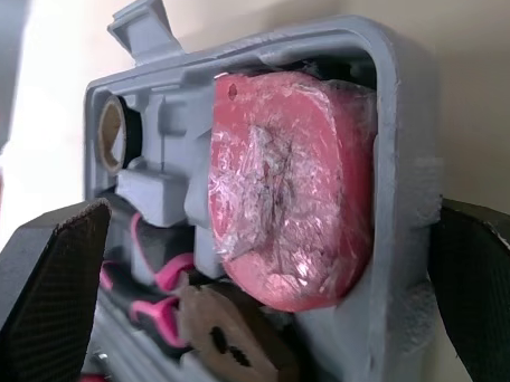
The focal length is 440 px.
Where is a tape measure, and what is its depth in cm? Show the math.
Position in the image: (293, 188)
Edge pixels: (287, 310), (294, 72)
Apparent span = √((294 − 287)² + (310 − 72)²) = 238 px
Actual span ≈ 5.2 cm
Distance = focal length × actual span ÷ apparent span = 440 × 5.2 ÷ 238 = 9.6 cm
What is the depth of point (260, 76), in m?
0.102
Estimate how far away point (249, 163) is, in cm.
10.2
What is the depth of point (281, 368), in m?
0.106
